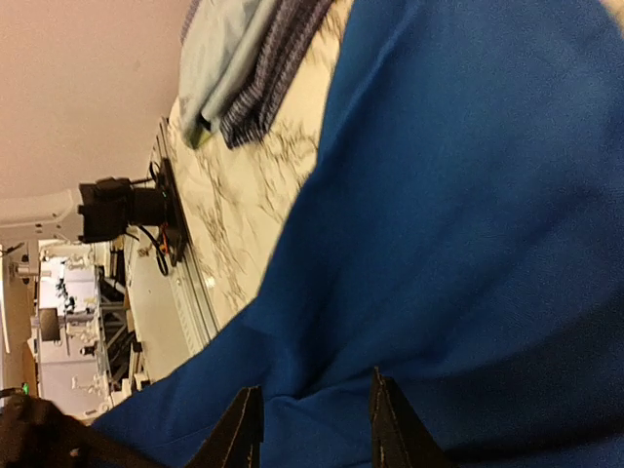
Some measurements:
For horizontal centring in the photo, must the pale blue T-shirt seen at (214,58) travel left or right?

right

Which sideways direction is away from the small-checked navy cloth seen at (278,49) for the gripper, left or right?

right

